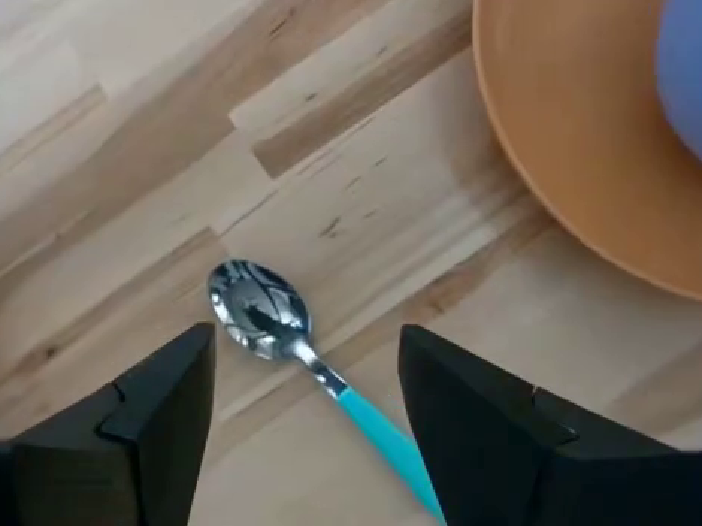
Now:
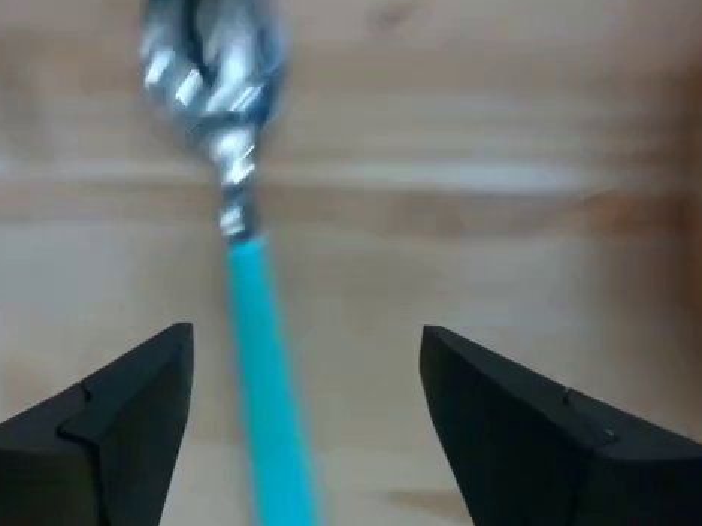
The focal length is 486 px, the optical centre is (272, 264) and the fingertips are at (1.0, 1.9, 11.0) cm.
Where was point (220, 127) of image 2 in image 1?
[287, 336]
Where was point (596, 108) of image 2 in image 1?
[465, 195]
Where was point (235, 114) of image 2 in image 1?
[291, 327]
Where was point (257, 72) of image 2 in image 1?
[288, 303]
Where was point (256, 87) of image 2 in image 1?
[290, 310]
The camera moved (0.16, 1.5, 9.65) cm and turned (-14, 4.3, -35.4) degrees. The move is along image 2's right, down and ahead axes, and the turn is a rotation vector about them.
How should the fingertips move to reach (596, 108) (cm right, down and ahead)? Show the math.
Match in image 1: (465, 195)
Lens distortion: small
Without the rotation = (465, 195) rotated by (14, -4.3, 35.4) degrees = (471, 197)
Disparity in x = 471 − 596 = -125 px
Pixels from centre = 471 − 272 = 199 px
Depth = (focal length × move right − pixels from centre × move ahead) / disparity = (486 × 0.16 − 199 × 9.65) / (-125) = (77.76 − 1920.35) / (-125) = -1842.59 / (-125) = 14.7 cm
Right of the camera = (x − centre x) × depth / focal length = (596 − 272) × 14.7 / 486 = 9.8 cm
Down from the camera = (y − centre y) × depth / focal length = (108 − 264) × 14.7 / 486 = -4.7 cm
Offset = (right, down, depth) − fingertips = (9.8, -4.7, 14.7) − (1.0, 1.9, 11.0) = (8.8, -6.6, 3.7) cm
Between the fingers? no
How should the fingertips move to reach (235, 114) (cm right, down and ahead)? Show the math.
Match in image 1: (291, 327)
Lens distortion: small
Without the rotation = (291, 327) rotated by (14, -4.3, 35.4) degrees = (252, 203)
Disparity in y = 203 − 114 = 89 px
Pixels from centre = 203 − 264 = -61 px
Depth = (focal length × move down − pixels from centre × move ahead) / disparity = (486 × 1.5 − (-61) × 9.65) / 89 = (729 − (-588.65)) / 89 = 1317.65 / 89 = 14.8 cm
Right of the camera = (x − centre x) × depth / focal length = (235 − 272) × 14.8 / 486 = -1.1 cm
Down from the camera = (y − centre y) × depth / focal length = (114 − 264) × 14.8 / 486 = -4.6 cm
Offset = (right, down, depth) − fingertips = (-1.1, -4.6, 14.8) − (1.0, 1.9, 11.0) = (-2.1, -6.5, 3.8) cm
Between the fingers? no
